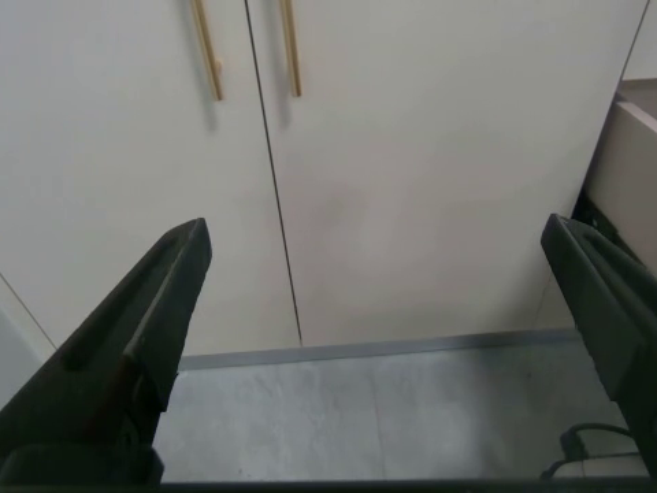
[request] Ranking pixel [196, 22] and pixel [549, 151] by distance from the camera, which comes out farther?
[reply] Of pixel [196, 22] and pixel [549, 151], the more distant from the viewpoint is pixel [549, 151].
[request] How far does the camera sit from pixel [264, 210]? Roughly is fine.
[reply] Measured from the camera, pixel [264, 210] is 55 centimetres away.
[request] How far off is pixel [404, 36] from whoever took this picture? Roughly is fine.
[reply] Relative to the camera, pixel [404, 36] sits at a depth of 43 centimetres.
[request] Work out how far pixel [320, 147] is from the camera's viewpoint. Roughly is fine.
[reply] Measured from the camera, pixel [320, 147] is 50 centimetres away.
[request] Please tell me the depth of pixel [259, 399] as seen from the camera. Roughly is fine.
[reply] Measured from the camera, pixel [259, 399] is 79 centimetres away.
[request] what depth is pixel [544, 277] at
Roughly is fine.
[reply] The distance between the camera and pixel [544, 277] comes out to 68 centimetres.
